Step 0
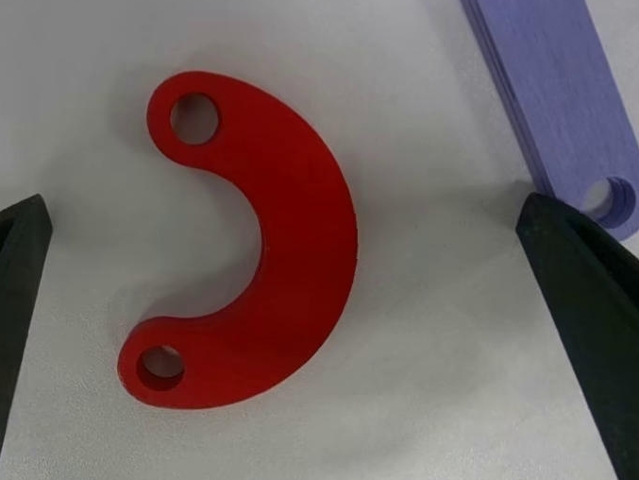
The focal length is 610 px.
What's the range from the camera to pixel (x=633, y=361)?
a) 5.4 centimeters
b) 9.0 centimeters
b
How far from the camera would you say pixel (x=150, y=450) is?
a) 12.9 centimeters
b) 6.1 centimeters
a
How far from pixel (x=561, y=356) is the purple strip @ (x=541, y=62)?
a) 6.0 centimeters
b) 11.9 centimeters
a
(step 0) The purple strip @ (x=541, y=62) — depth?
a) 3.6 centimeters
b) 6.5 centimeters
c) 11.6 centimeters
c
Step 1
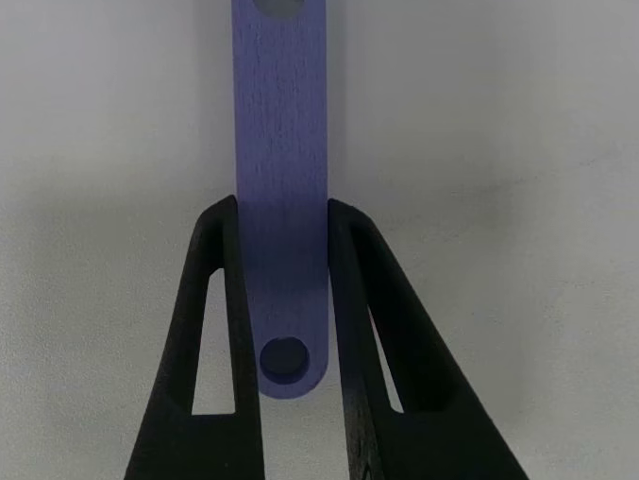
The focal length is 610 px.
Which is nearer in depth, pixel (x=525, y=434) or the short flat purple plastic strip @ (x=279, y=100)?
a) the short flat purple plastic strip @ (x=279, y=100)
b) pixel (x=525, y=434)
a
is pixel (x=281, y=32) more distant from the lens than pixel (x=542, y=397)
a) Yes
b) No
b
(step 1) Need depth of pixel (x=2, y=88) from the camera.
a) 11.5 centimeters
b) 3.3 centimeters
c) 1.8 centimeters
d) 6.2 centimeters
a
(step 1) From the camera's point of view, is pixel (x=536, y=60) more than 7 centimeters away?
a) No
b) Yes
b
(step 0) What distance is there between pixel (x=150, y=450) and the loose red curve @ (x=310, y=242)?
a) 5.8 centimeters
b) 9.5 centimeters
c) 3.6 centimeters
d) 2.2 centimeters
a
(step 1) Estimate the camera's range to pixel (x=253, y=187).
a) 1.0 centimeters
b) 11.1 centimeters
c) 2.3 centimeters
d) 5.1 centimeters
b
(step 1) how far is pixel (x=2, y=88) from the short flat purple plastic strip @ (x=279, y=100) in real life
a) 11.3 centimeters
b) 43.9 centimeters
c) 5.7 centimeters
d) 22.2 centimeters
c
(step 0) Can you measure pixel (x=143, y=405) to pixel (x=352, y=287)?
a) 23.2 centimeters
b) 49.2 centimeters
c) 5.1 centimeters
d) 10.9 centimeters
c
